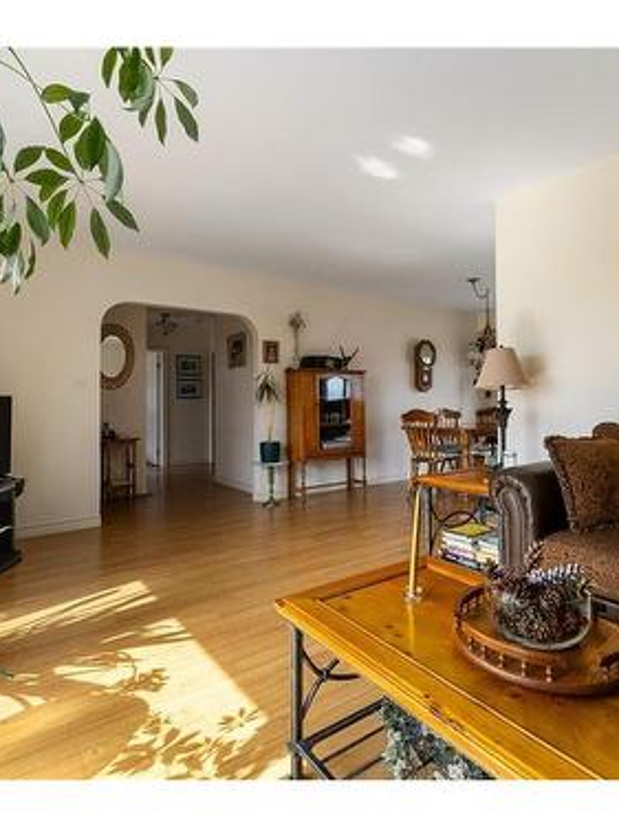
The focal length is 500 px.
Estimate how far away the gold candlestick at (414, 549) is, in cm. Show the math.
Opposite edges: (421, 484), (412, 601)
Real size ≈ 31.3 cm
Apparent size = √((421 − 412)² + (601 − 484)²) = 117 px
Depth = focal length × real size ÷ apparent size = 500 × 31.3 ÷ 117 = 133.8 cm
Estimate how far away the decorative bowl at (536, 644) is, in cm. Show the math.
Opposite edges: (496, 631), (592, 613)
Real size ≈ 19.3 cm
Apparent size = √((592 − 496)² + (631 − 613)²) = 98 px
Depth = focal length × real size ÷ apparent size = 500 × 19.3 ÷ 98 = 98.5 cm
